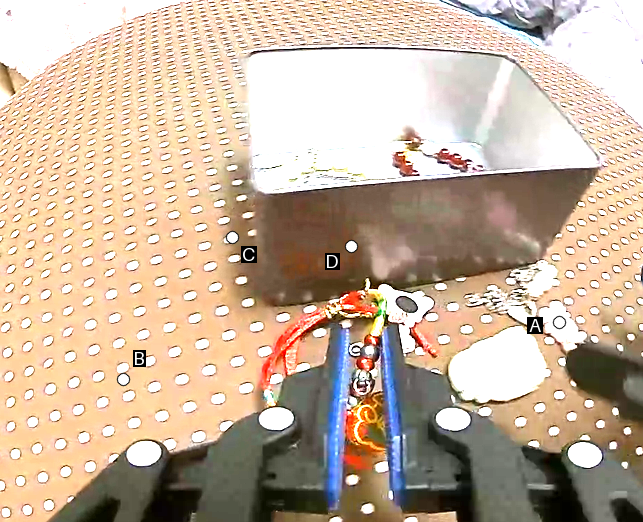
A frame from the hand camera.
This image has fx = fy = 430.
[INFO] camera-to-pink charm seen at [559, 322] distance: 17.4 cm
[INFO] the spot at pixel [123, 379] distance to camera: 15.4 cm
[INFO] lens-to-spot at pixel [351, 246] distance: 15.4 cm
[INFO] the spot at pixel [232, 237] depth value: 19.9 cm
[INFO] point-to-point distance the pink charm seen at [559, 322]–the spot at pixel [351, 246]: 10.5 cm
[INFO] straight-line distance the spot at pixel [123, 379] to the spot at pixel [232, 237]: 8.3 cm
